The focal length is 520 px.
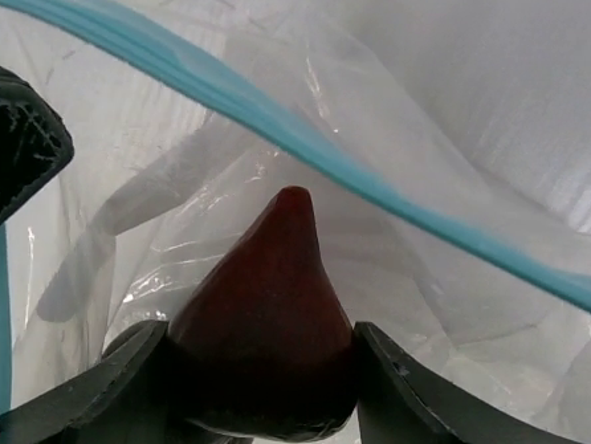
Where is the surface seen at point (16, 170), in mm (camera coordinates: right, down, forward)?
(-38, -7, 69)

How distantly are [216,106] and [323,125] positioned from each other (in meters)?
0.034

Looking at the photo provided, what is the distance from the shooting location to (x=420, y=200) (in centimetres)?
15.6

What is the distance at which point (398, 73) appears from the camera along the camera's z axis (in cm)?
15.2

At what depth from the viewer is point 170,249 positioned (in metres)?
0.180

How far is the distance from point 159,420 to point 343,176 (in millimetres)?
86

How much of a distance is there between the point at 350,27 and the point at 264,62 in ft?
0.089

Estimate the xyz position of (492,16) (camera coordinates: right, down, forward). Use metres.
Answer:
(0.052, -0.054, 0.143)

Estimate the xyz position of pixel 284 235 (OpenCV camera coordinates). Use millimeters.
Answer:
(-3, 3, 122)

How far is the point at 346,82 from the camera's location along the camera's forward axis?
6.11 inches

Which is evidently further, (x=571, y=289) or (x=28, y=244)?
(x=28, y=244)

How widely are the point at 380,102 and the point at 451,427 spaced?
0.332 ft

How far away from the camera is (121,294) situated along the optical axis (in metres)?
0.187

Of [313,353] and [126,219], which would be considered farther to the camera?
[126,219]

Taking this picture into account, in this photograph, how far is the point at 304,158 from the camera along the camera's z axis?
0.161m

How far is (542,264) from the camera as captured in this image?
5.93 inches

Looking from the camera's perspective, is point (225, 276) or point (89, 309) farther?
point (89, 309)

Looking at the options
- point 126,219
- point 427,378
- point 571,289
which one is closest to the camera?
point 427,378

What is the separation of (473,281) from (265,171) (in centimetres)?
7.3

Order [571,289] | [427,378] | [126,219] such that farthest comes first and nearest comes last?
[126,219], [571,289], [427,378]

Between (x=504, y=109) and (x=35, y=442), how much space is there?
0.137 m

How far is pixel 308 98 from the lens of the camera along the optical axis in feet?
0.520

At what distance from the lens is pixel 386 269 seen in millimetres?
164
